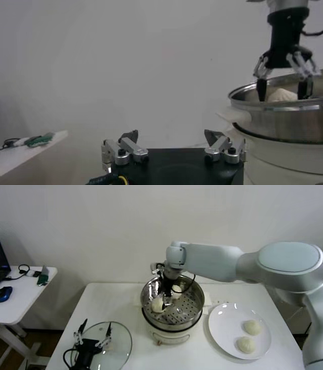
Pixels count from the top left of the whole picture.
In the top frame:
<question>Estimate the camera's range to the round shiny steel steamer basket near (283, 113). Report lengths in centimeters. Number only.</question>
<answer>27.3</answer>
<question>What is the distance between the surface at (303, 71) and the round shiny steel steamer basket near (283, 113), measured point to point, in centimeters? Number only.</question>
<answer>9.7</answer>
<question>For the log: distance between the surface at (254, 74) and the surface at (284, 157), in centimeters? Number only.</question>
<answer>19.4</answer>
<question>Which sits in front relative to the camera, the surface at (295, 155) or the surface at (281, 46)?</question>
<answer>surface at (295, 155)</answer>
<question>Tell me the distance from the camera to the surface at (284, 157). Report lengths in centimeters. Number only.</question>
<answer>29.4</answer>
